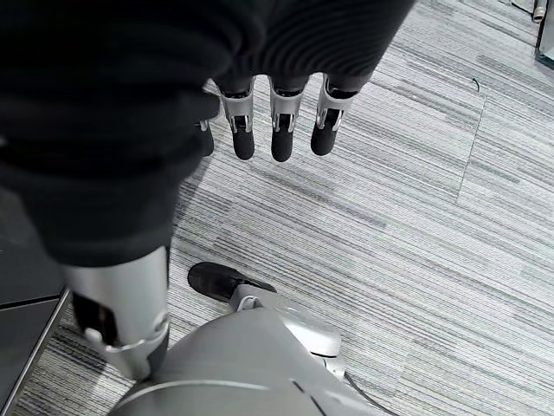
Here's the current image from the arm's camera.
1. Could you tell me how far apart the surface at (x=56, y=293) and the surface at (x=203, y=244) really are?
27.5 centimetres
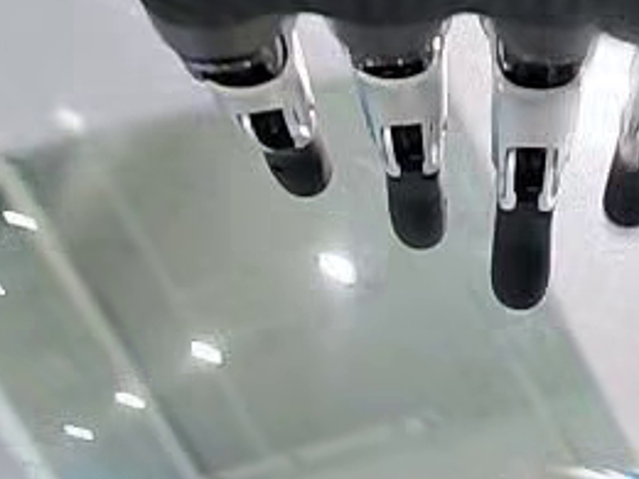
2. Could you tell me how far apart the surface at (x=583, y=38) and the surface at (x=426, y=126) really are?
6.8 centimetres
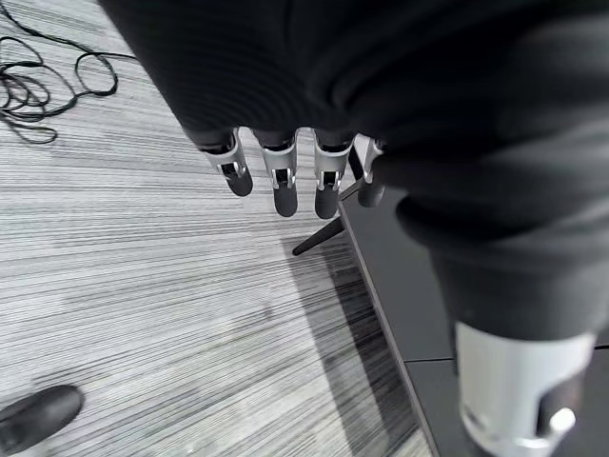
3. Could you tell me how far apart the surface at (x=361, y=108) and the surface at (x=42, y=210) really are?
66.7 centimetres
